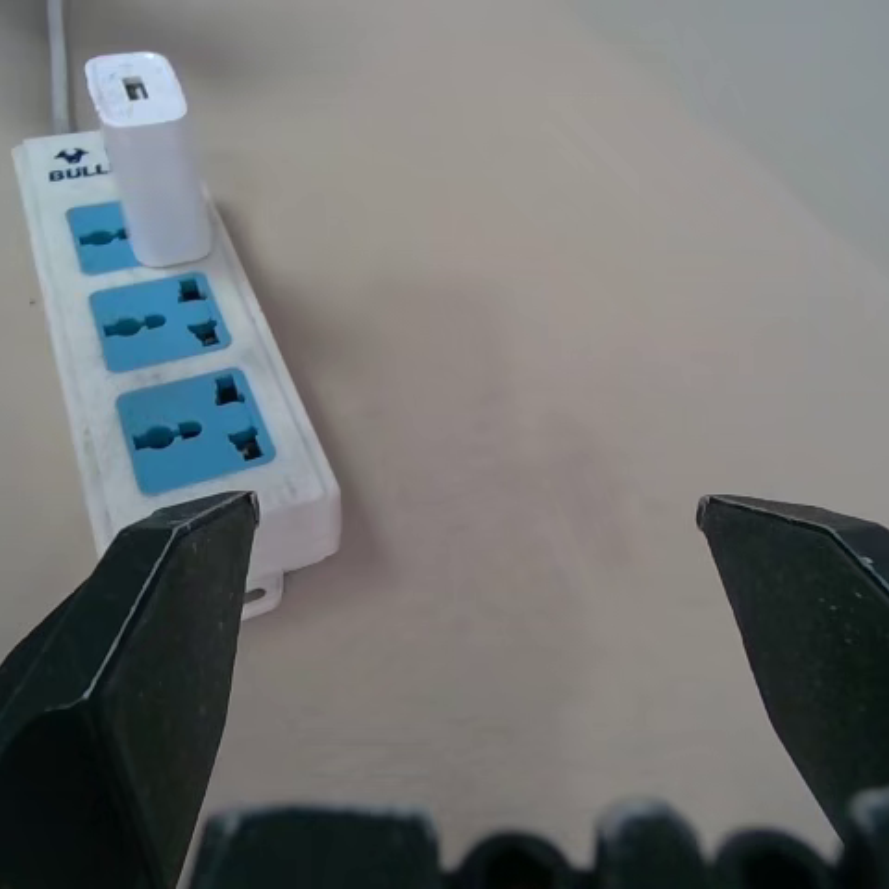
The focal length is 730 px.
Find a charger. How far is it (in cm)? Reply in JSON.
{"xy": [149, 156], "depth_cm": 20.5}
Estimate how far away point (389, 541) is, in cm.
21.2
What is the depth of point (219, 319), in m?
0.22
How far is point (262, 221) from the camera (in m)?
0.29
